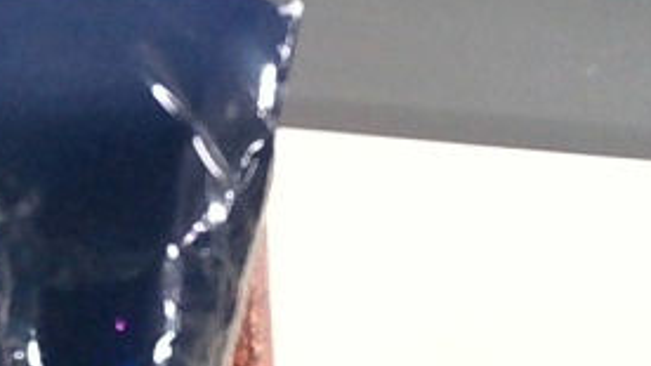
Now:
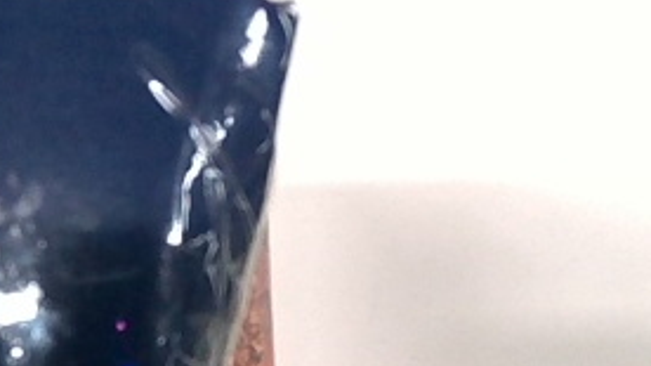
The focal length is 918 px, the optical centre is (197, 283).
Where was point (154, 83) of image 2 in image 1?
moved
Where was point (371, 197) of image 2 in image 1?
hidden
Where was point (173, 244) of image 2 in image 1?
moved
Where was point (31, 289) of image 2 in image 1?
moved
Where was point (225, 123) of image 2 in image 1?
moved
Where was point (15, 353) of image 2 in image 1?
moved
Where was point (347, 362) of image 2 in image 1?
hidden
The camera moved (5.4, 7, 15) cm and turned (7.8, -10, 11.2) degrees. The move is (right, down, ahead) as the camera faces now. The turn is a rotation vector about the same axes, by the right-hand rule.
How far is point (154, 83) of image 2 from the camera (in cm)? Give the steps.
Match in image 1: it moved, so can't triangulate
Estimated depth ≈ 8.6 cm
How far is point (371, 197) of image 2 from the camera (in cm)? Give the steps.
Match in image 1: hidden, so can't triangulate
Estimated depth ≈ 34.3 cm
